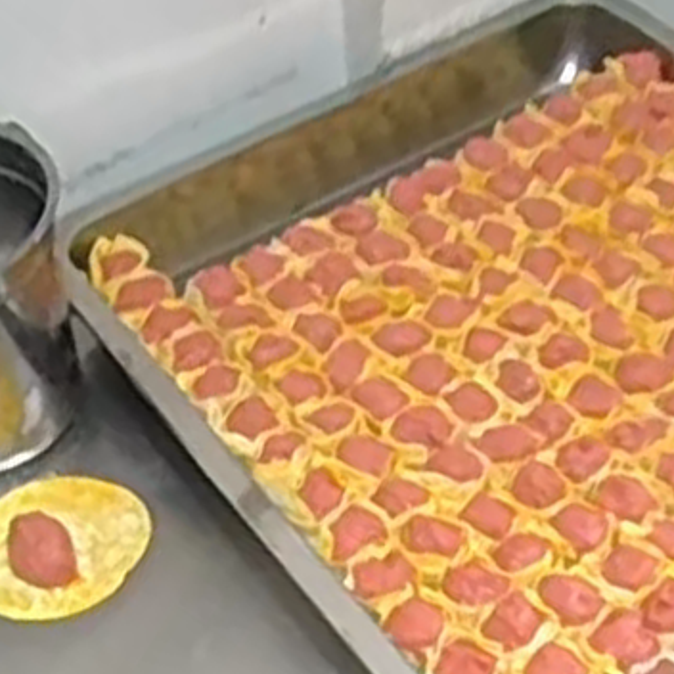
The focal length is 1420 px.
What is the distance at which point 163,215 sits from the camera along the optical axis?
0.80m

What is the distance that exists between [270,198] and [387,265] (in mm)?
135

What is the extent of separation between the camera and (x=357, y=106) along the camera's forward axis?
2.827 feet

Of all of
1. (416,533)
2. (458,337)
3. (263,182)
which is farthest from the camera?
(263,182)

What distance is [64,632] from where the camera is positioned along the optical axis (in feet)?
2.07

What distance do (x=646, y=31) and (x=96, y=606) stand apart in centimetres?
45.7

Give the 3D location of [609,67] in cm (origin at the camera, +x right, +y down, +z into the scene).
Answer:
(15.3, -14.9, 82.1)

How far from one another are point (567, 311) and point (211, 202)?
229 mm

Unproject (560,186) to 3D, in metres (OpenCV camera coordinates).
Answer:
(0.119, -0.079, 0.773)

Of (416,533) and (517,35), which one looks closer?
(416,533)

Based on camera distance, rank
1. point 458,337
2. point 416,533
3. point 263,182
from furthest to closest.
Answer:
point 263,182
point 458,337
point 416,533

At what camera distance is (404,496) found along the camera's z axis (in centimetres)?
63.5

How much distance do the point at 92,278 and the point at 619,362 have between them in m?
0.27

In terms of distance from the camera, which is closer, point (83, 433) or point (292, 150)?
point (83, 433)

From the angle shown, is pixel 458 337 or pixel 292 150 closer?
pixel 458 337

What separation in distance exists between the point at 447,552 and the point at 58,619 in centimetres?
18.0

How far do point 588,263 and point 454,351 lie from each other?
0.287 feet

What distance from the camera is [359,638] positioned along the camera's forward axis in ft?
1.86

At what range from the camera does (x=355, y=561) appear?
0.61m

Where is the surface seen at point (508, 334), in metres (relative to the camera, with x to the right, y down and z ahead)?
(0.084, -0.001, 0.699)

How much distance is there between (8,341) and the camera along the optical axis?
0.67 metres

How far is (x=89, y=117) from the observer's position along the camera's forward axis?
77.9cm

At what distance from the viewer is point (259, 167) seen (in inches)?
33.24
